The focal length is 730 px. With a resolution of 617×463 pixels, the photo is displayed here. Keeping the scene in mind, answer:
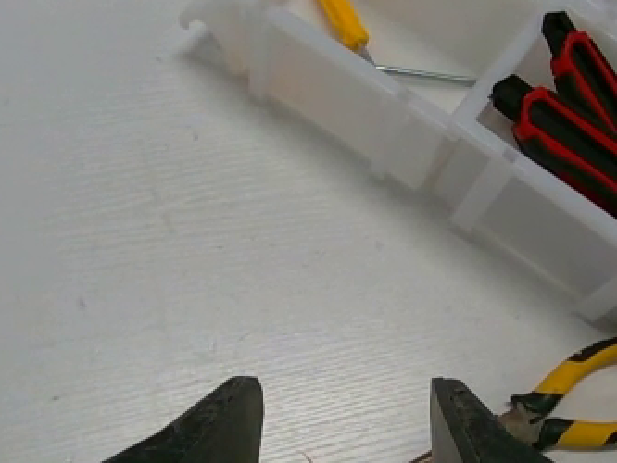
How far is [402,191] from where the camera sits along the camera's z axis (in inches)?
17.44

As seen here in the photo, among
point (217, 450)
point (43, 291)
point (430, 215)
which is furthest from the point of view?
point (430, 215)

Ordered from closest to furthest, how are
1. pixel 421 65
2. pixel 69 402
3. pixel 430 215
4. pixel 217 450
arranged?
pixel 217 450 < pixel 69 402 < pixel 430 215 < pixel 421 65

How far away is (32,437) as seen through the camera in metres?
0.360

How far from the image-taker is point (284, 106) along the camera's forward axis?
46.2cm

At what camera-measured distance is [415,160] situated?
41.1 centimetres

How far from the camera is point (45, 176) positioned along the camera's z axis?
42.7 centimetres

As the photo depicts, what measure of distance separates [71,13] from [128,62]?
0.165ft

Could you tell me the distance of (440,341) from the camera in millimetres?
400

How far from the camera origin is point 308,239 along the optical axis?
423mm

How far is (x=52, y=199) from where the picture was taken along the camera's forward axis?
1.383ft

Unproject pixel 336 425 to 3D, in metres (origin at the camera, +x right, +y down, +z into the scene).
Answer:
(0.015, 0.102, 0.374)

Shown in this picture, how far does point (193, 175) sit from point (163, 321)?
0.301ft

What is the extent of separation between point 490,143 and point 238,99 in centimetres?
17.1

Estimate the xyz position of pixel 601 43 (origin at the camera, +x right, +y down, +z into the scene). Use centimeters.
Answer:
(16.5, -10.6, 40.9)

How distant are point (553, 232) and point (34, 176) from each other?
0.947 ft

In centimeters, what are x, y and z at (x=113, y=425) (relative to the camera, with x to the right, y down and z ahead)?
(-9.8, 9.8, 36.6)

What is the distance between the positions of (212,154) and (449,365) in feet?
0.610

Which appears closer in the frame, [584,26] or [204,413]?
[204,413]

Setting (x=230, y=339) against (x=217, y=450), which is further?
(x=230, y=339)

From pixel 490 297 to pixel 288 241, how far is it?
12.1cm

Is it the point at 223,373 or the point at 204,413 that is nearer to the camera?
the point at 204,413

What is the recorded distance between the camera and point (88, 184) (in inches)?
16.82
